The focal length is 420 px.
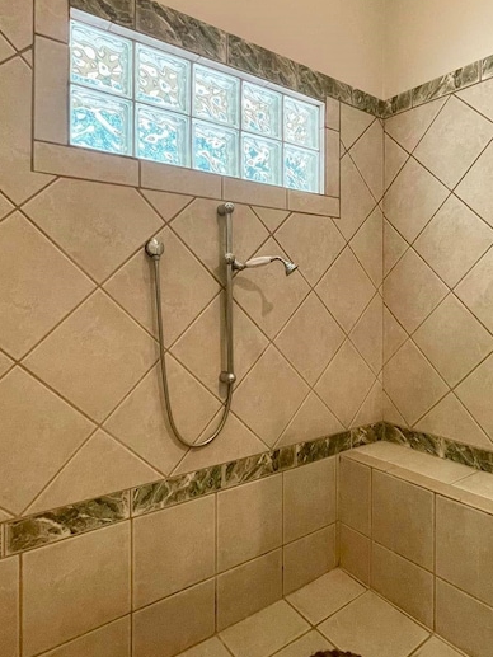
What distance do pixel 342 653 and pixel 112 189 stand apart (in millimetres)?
1434

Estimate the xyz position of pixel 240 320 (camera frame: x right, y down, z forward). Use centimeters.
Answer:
(-1, -3, 134)

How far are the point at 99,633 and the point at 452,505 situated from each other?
3.32 ft

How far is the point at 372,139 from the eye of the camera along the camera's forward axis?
64.4 inches

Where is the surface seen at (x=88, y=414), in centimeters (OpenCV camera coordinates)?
(-38, 21, 114)

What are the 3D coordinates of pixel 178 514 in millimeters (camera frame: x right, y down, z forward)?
(-180, 520, 1274)

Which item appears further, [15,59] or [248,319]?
[248,319]

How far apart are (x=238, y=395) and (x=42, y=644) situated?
2.42 ft

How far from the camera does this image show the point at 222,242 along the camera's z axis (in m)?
1.28

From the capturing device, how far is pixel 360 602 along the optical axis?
145 cm

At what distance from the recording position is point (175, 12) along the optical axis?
1.20 m

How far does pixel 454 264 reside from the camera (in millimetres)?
1432

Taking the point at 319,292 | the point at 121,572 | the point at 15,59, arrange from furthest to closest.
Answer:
the point at 319,292 → the point at 121,572 → the point at 15,59

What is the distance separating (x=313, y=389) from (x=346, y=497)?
17.2 inches

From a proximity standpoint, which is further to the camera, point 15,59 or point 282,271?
point 282,271

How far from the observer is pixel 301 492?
4.93ft

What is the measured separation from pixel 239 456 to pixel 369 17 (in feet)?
5.74

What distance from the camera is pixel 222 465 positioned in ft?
4.41

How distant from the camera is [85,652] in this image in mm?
1165

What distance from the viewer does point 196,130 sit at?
131 centimetres

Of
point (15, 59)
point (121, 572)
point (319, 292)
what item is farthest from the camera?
point (319, 292)

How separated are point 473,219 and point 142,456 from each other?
129cm
